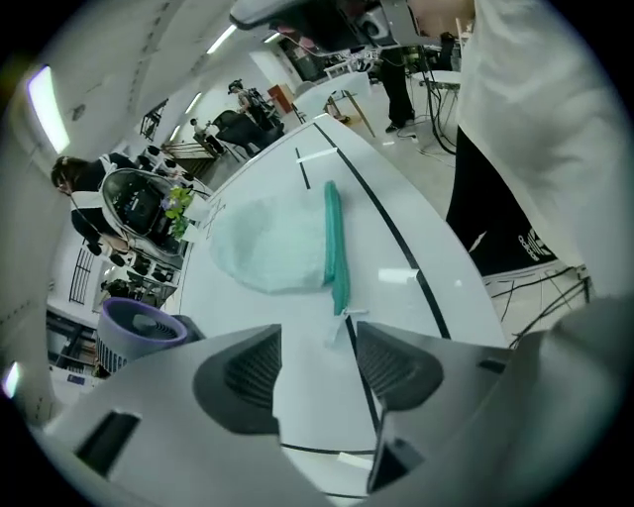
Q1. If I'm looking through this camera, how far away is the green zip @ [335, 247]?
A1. 16.0 cm

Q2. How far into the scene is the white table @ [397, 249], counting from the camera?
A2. 13.8 cm

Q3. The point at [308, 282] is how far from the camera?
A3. 16.7 cm

